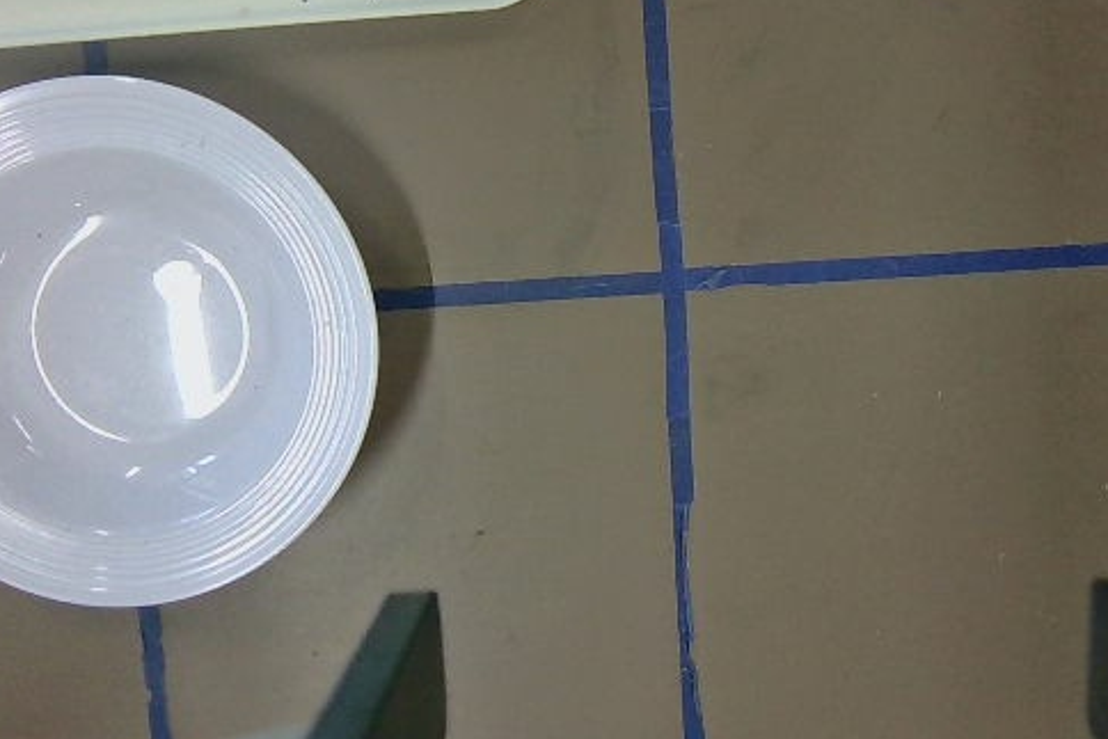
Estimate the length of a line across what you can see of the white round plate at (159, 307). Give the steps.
True size ≈ 22.2 cm
Opposite edges: (160, 85), (160, 602)
Size in pixels = 602 − 85 = 517 px
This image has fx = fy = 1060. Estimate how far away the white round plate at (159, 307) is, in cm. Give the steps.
Distance = focal length × true size / size in pixels = 1060 × 22.2 / 517 = 45.5 cm
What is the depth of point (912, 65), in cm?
47.1
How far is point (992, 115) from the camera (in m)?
0.474
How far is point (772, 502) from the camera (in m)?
0.486
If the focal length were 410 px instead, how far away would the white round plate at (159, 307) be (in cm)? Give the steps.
Distance = focal length × true size / size in pixels = 410 × 22.2 / 517 = 17.6 cm
